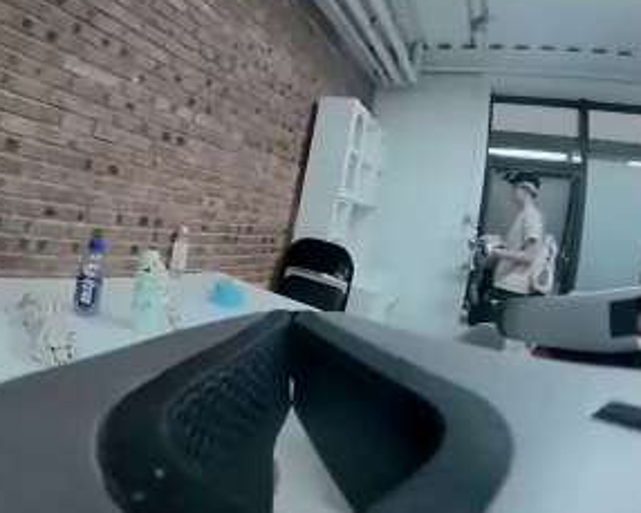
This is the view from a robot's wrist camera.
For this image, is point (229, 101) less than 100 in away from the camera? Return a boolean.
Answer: True
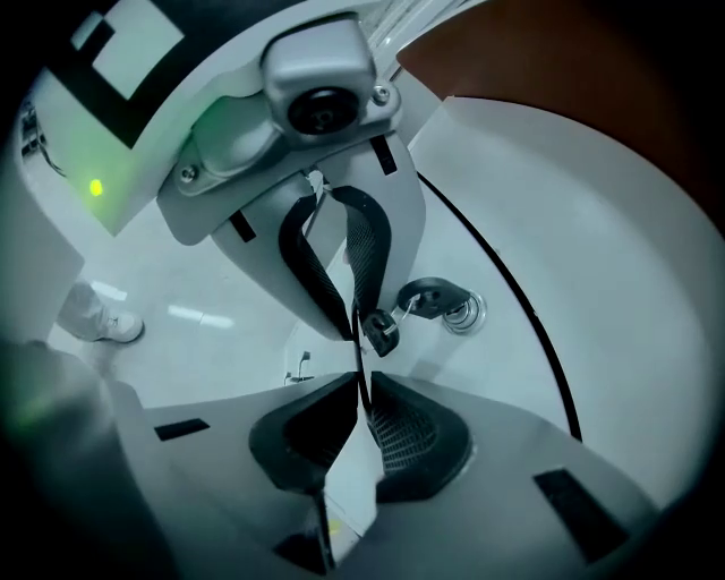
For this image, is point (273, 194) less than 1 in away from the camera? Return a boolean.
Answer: False
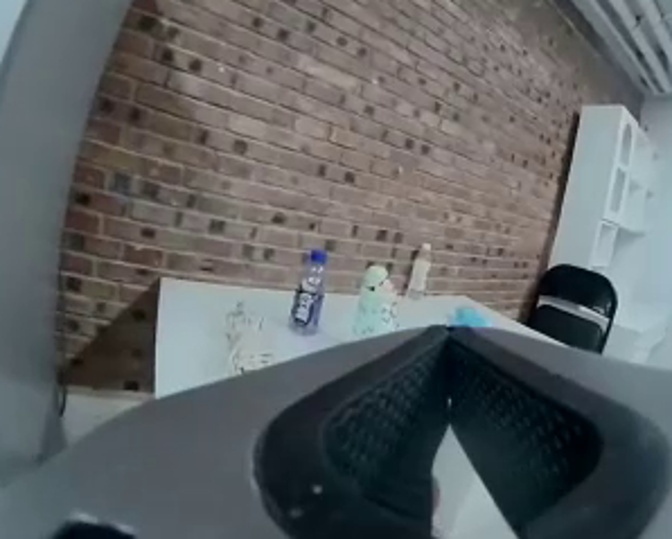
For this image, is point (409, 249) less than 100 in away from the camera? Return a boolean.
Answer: True
